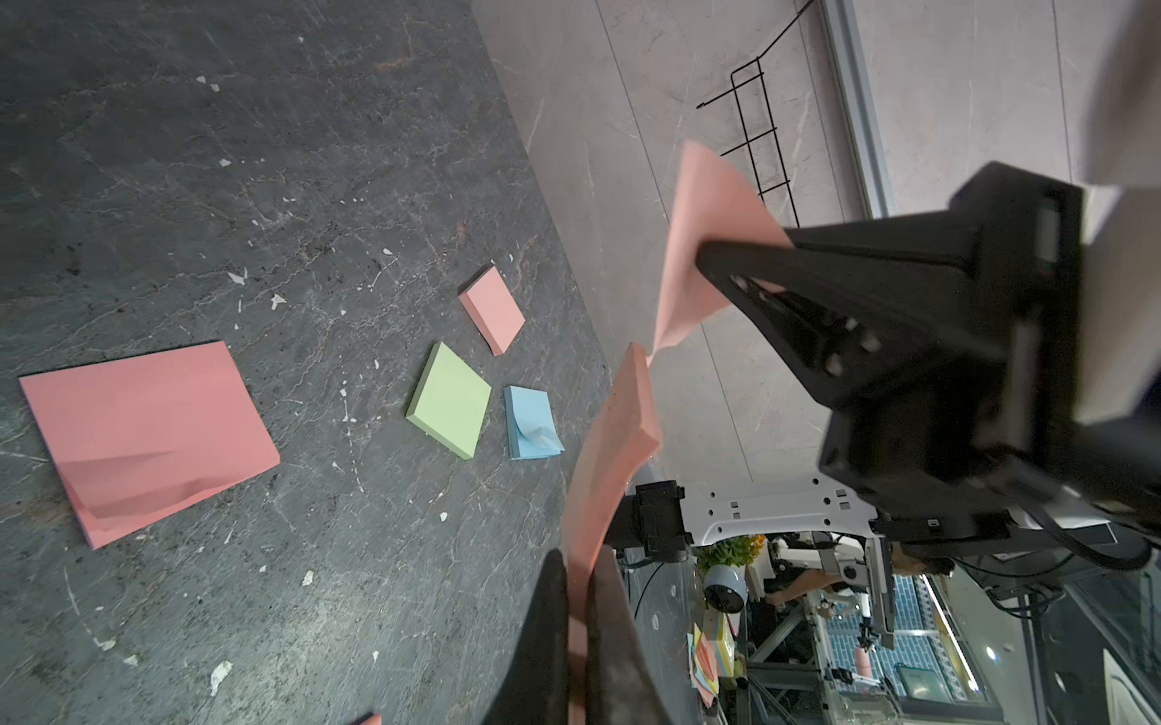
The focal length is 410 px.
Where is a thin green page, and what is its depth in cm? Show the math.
Position in the image: (449, 403)
Opposite edges: (438, 439), (467, 365)
Apparent size = √((467 − 438)² + (439 − 365)²) = 79 px
True size ≈ 7.6 cm
Distance from the camera = focal length × true size / apparent size = 410 × 7.6 / 79 = 39.4 cm
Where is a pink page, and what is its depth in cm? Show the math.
Position in the image: (151, 426)
Opposite edges: (120, 360), (187, 506)
Apparent size = √((187 − 120)² + (506 − 360)²) = 161 px
True size ≈ 7.6 cm
Distance from the camera = focal length × true size / apparent size = 410 × 7.6 / 161 = 19.4 cm
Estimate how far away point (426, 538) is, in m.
0.327
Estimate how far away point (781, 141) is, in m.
0.620
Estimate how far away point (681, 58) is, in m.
0.626
